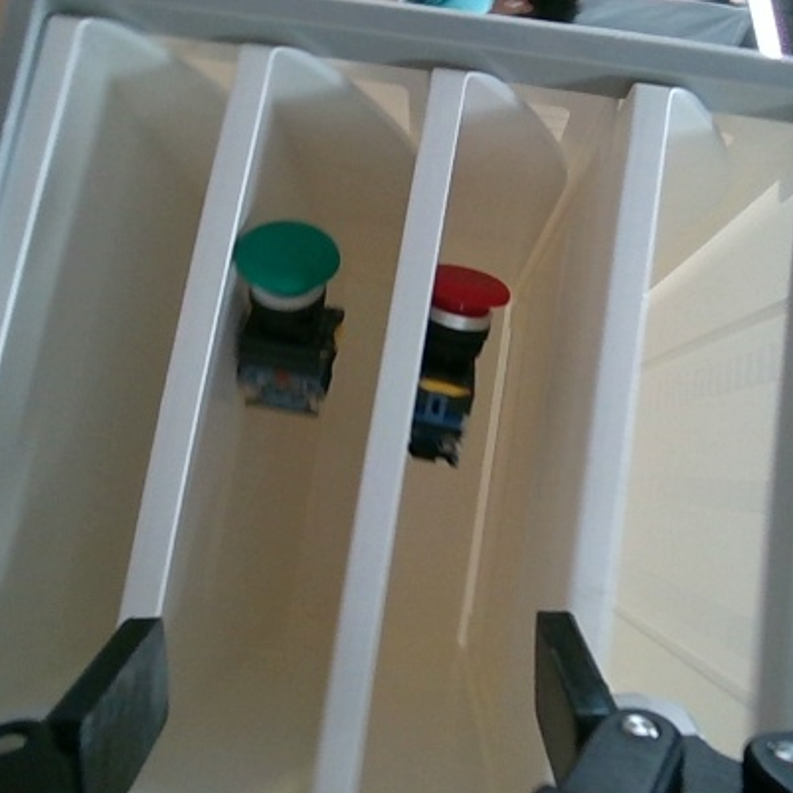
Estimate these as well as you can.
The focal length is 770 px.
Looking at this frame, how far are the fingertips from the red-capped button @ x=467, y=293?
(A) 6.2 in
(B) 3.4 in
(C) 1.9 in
A
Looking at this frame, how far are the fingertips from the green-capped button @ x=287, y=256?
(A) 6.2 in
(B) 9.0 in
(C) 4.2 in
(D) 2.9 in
A
